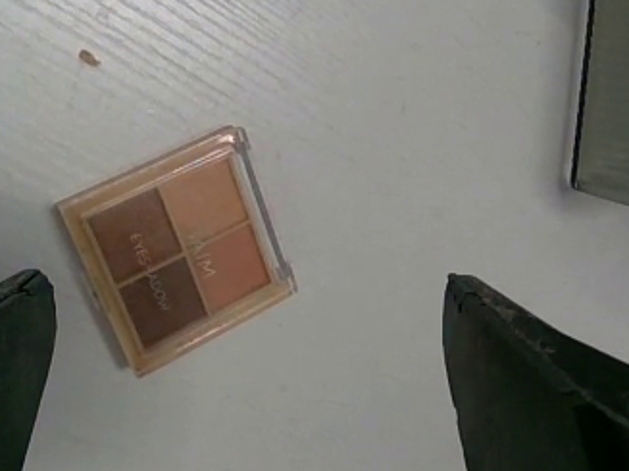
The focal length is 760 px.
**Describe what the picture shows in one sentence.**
A square eyeshadow palette with four brown and orange-toned shades lies on a white surface between two dark gripper fingers, with part of a grey object at the upper right.

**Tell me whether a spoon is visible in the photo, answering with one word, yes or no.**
No

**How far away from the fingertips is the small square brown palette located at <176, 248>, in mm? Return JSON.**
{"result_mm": 116}

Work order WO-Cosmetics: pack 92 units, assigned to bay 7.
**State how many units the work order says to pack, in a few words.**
92 units

